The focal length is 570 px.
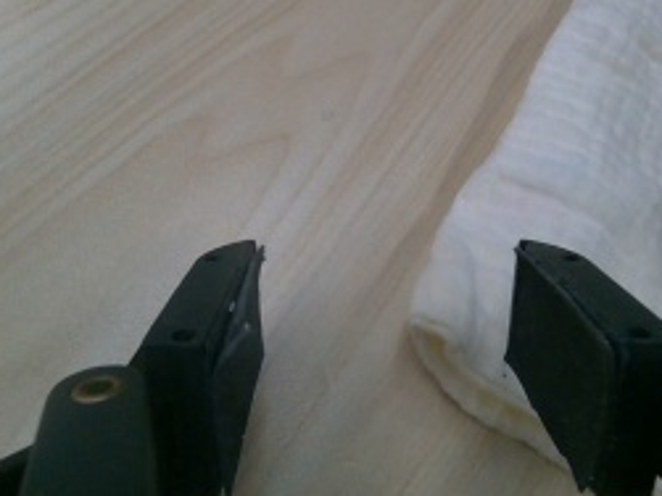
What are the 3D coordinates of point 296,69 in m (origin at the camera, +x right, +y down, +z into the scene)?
(-0.010, -0.053, 0.169)

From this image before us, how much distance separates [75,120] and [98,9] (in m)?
0.041

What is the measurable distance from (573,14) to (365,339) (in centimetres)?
12.5

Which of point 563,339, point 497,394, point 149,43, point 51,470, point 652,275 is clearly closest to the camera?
point 51,470

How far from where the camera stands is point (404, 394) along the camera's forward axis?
0.131 meters

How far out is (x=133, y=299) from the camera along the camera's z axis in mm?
130

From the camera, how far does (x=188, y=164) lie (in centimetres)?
14.9

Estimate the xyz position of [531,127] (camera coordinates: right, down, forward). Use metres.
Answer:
(0.053, -0.032, 0.152)

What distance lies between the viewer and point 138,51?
0.162m

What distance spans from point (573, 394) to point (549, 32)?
0.512ft

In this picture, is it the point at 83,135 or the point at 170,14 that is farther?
the point at 170,14

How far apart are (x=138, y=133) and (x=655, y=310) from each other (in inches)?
5.43

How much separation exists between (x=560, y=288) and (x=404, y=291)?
0.062 metres

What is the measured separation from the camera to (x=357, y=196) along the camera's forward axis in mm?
153

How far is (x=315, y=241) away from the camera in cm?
14.5

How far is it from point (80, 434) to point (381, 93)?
0.135 m

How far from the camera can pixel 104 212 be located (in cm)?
13.9

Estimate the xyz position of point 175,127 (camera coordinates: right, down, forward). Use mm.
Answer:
(-42, -32, 153)

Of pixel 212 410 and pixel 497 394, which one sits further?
pixel 497 394

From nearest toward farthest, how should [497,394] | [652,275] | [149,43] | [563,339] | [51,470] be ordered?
[51,470] → [563,339] → [497,394] → [652,275] → [149,43]

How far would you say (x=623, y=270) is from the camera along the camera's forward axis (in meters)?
0.140

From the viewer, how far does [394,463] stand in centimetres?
12.4

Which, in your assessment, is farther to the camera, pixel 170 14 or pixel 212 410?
pixel 170 14
